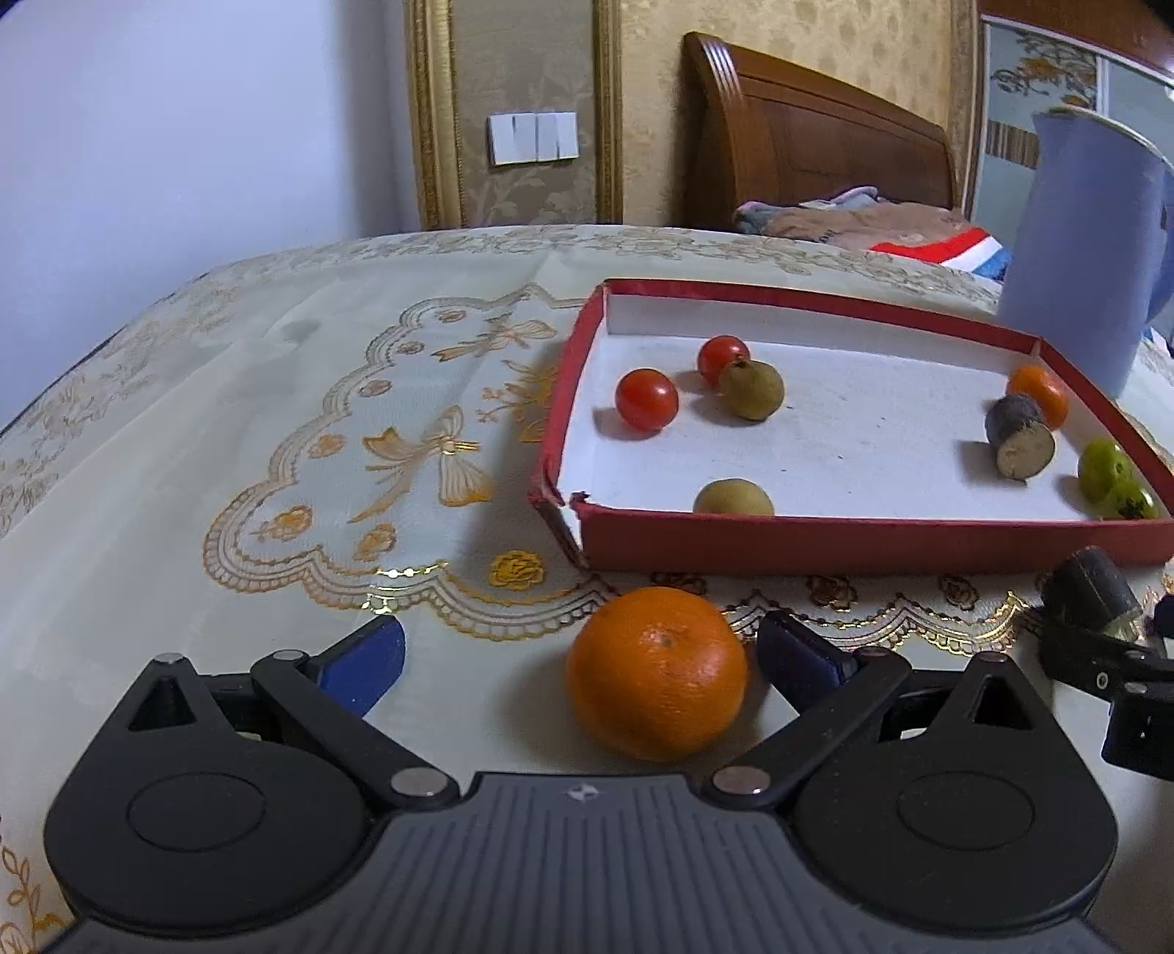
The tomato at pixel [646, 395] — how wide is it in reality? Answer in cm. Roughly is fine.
3 centimetres
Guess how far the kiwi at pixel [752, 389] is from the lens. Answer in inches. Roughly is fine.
9 inches
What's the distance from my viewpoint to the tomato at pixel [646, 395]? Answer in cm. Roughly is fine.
23 centimetres
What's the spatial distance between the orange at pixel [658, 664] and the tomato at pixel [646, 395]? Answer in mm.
135 millimetres
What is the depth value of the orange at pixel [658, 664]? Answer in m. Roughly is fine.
0.12 metres
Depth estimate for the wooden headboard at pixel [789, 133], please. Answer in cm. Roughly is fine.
109 centimetres
